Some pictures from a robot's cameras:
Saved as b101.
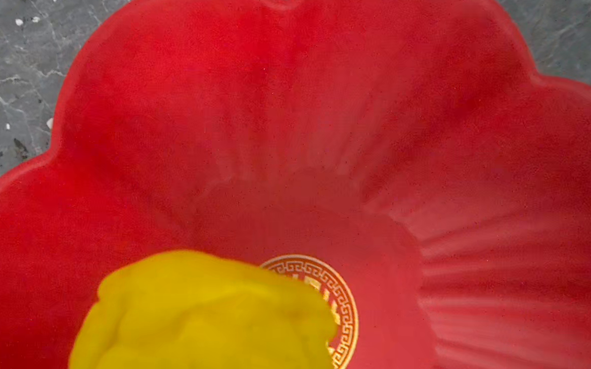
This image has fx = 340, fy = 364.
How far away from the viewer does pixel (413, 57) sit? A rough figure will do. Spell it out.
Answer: Six inches
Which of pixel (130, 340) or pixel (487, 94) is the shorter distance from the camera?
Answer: Pixel (130, 340)
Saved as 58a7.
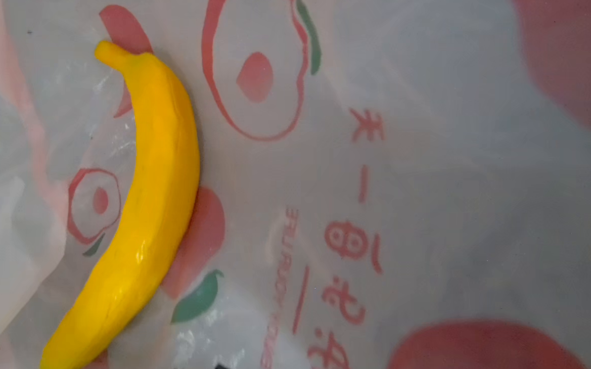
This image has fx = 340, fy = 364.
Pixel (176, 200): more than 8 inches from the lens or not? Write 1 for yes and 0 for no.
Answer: 0
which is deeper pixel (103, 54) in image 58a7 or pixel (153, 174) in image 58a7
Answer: Pixel (103, 54) in image 58a7
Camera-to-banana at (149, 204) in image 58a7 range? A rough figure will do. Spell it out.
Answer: Six inches
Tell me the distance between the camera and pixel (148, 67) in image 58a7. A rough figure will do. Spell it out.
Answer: Six inches
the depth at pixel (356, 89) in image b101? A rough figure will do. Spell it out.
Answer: Six inches
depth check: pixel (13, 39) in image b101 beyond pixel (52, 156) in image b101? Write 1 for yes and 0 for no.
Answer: 1
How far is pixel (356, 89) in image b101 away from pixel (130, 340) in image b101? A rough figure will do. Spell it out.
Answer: Five inches
